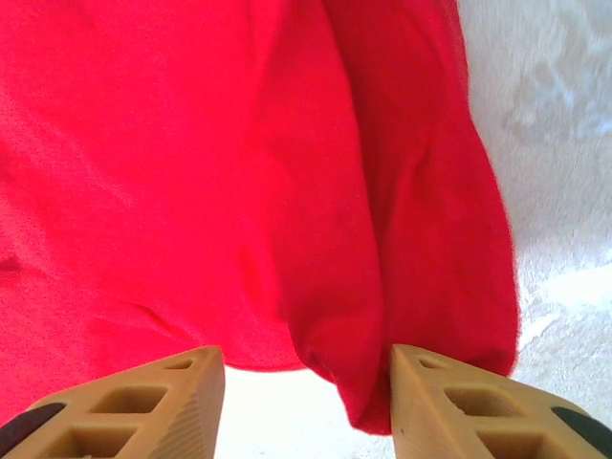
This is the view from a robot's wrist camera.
Q1. what depth is the spot at column 505, row 32 at
A. 10.2 cm
B. 6.1 cm
A1. A. 10.2 cm

Q2. what depth is the spot at column 99, row 138 at
A. 14.6 cm
B. 10.3 cm
A2. A. 14.6 cm

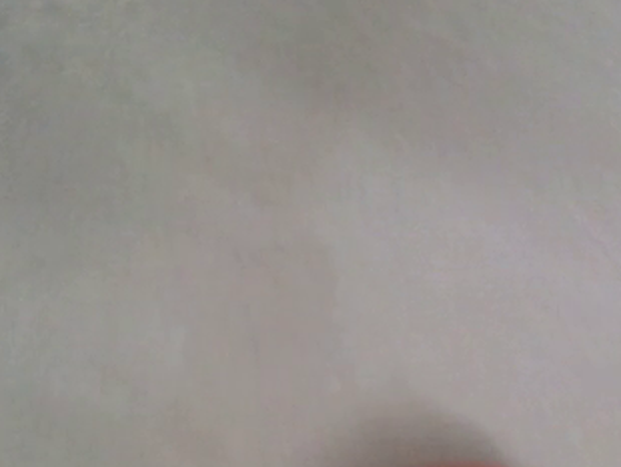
Q3. what depth is the spot at column 113, row 453 at
A. 9.7 cm
B. 6.5 cm
C. 4.4 cm
D. 14.4 cm
A3. D. 14.4 cm

Q4. what depth is the spot at column 599, row 45 at
A. 8.7 cm
B. 15.7 cm
C. 51.5 cm
D. 28.5 cm
A4. B. 15.7 cm

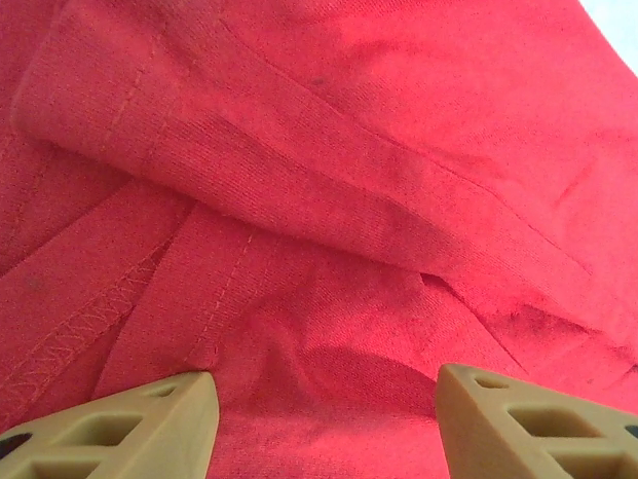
Q5. what depth is the spot at column 71, row 115 at
A. 7.2 cm
B. 3.6 cm
A5. A. 7.2 cm

Q6. what depth is the spot at column 445, row 155 at
A. 15.4 cm
B. 10.7 cm
A6. B. 10.7 cm

